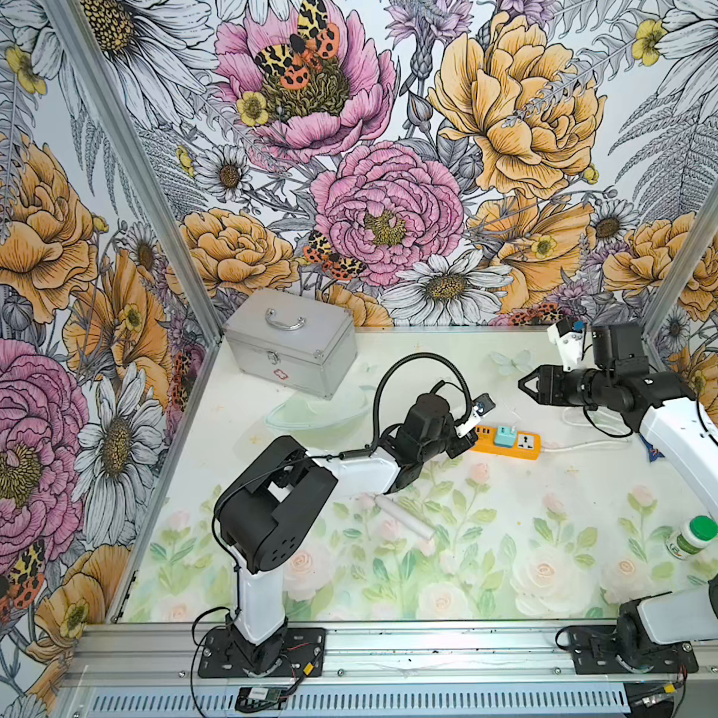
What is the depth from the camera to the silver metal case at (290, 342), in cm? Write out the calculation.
Edges: (282, 385), (297, 299)
Physical size ≈ 20.6 cm
Size in pixels = √((297 - 282)² + (385 - 299)²) = 87 px
Focal length ≈ 460 px
Depth = focal length · physical size / size in pixels = 460 · 20.6 / 87 = 108.9 cm
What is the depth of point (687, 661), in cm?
74.1
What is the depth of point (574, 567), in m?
0.850
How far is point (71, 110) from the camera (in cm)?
75.1
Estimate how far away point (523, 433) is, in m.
0.999
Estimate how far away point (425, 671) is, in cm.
74.4
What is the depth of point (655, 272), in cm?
114.6
